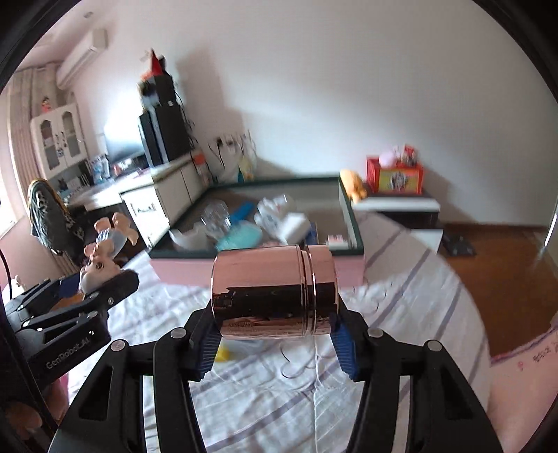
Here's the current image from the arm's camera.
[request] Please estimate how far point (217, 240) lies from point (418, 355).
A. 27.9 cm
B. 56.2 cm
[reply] A
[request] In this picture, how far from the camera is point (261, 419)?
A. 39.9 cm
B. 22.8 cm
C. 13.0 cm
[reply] C
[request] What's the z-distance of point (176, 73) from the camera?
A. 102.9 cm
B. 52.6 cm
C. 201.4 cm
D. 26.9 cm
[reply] A
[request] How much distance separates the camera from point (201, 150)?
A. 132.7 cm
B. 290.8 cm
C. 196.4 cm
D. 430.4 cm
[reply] A
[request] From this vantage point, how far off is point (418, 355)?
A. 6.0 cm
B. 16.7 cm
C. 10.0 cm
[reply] A
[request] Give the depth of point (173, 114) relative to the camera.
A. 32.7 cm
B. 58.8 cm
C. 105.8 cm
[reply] C
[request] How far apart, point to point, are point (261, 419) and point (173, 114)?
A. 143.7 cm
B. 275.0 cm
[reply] A
